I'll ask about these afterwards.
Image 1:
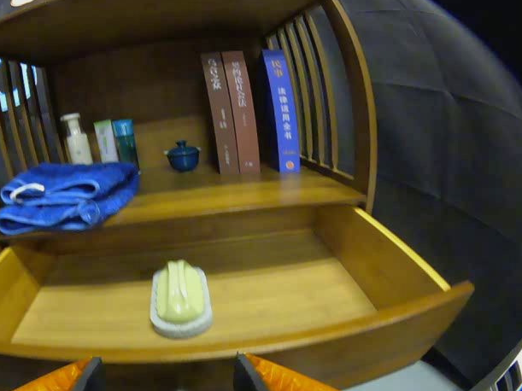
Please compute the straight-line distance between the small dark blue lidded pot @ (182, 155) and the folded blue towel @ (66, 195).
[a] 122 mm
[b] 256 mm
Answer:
[b]
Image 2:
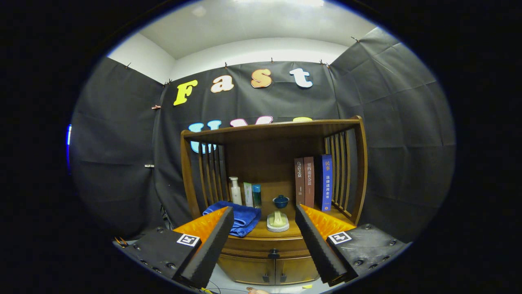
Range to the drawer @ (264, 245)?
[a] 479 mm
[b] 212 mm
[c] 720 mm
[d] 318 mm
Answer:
[d]
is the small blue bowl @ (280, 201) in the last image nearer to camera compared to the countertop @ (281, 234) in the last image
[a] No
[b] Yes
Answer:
[a]
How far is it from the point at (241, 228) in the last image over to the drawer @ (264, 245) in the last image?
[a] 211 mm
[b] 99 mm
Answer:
[b]
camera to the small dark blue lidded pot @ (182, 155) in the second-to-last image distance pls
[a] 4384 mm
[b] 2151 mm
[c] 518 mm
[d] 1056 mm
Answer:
[c]
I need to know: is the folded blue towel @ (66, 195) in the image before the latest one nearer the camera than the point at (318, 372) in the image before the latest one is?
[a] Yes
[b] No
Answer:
[b]
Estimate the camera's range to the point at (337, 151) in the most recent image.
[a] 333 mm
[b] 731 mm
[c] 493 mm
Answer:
[c]
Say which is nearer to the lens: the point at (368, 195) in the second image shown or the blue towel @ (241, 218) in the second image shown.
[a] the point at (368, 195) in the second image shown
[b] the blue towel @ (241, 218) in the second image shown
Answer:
[b]
